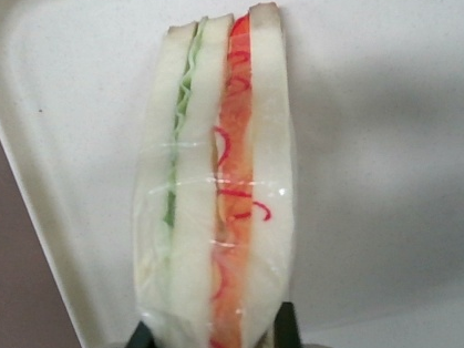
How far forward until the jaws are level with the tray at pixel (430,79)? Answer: about 1.0 inches
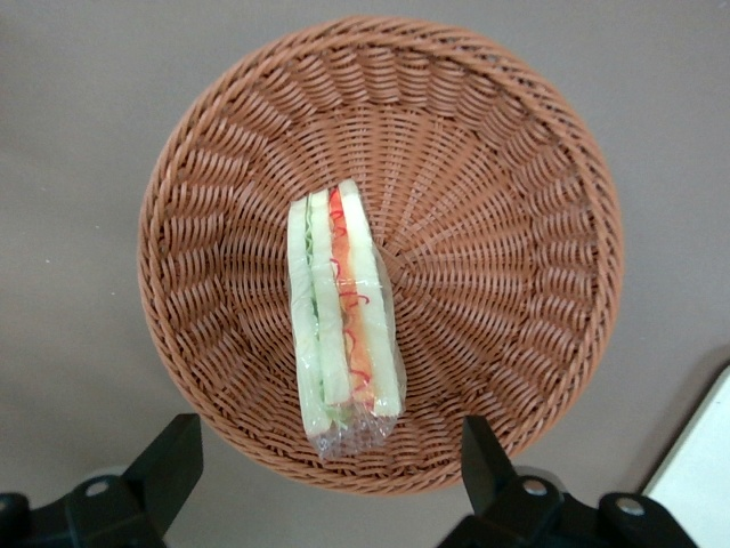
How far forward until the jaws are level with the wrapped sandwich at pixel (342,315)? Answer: about 2.8 inches
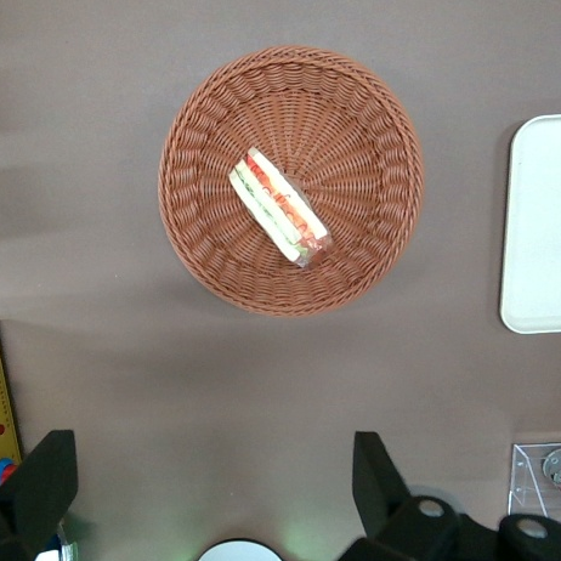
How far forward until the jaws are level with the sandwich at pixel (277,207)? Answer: about 13.5 inches
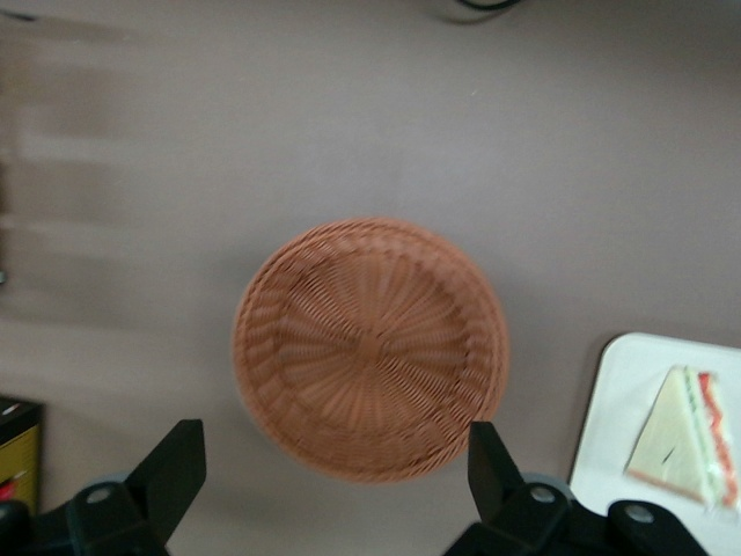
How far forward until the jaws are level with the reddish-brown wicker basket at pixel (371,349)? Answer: about 13.5 inches
